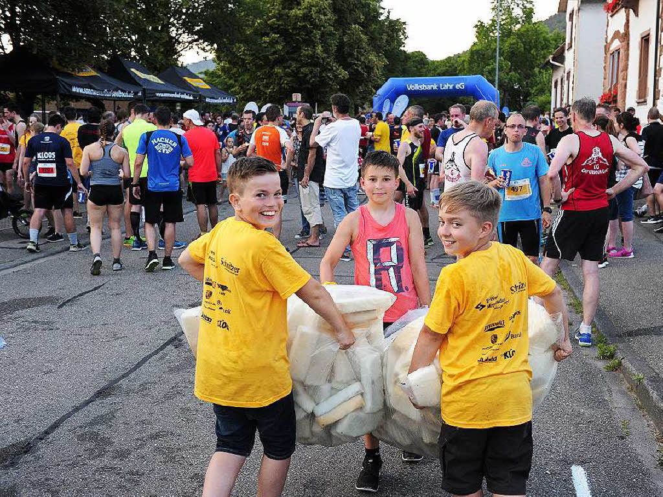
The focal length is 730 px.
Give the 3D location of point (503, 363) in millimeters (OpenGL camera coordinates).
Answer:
(647, -431, -2740)

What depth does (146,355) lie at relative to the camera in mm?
5941

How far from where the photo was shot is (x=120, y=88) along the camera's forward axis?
62.3 feet

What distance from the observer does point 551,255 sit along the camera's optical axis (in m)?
6.18

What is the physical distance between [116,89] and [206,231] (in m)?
9.03

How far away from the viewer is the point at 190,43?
4044cm

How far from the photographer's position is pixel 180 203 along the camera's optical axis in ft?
31.0

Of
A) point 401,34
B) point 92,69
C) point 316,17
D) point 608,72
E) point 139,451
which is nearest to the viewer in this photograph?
point 139,451

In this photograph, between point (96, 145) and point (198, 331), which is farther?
point (96, 145)

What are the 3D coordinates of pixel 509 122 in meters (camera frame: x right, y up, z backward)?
(1.61, 1.14, -6.57)

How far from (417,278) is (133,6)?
35857 mm

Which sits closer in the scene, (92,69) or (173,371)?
(173,371)

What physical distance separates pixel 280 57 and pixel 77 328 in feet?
142

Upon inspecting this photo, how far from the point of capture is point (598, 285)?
611 centimetres

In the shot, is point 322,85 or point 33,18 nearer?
point 33,18

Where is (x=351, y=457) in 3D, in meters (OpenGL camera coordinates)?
(0.11, -1.18, -4.12)

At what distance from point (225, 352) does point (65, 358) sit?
353 centimetres

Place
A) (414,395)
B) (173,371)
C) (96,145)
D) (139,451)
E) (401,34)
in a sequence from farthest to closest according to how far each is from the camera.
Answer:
(401,34), (96,145), (173,371), (139,451), (414,395)

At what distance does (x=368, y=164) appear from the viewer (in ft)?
13.3

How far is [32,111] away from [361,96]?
3512 cm

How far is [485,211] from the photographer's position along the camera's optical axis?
279 centimetres

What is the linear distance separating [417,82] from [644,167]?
82.9 ft

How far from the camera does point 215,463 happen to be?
2955mm
